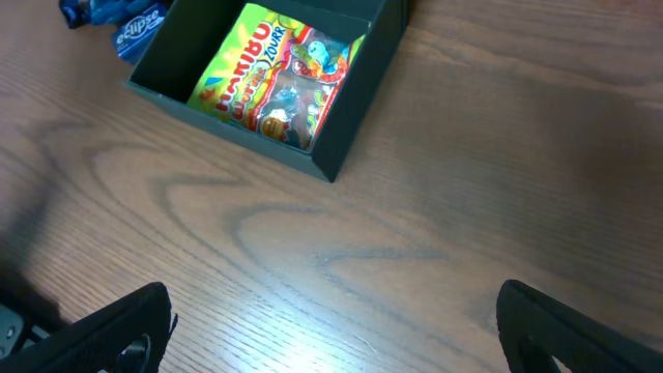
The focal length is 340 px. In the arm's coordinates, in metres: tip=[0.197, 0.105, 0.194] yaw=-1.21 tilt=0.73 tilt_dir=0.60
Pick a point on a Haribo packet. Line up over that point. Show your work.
Haribo packet: at (272, 78)
Going straight down, the gripper lands at: (378, 290)
Error right in the image: about -0.098 m
Error up in the image: about 0.205 m
Image right, in the arm's axes = (cos(yaw), sin(yaw)) = (cos(-1.21), sin(-1.21)) = (0.353, -0.936)
Image up, in the arm's axes = (-sin(yaw), cos(yaw)) = (0.936, 0.353)
Move = error right * image right + error up * image up = -0.098 * (0.353, -0.936) + 0.205 * (0.936, 0.353) = (0.157, 0.164) m
Goal = tip + move = (0.197, 0.105) + (0.157, 0.164) = (0.354, 0.269) m
Length of the move = sqrt(0.157^2 + 0.164^2) = 0.227 m
Lined up before the move (within 0.02 m)? 0.227 >= 0.02, so no
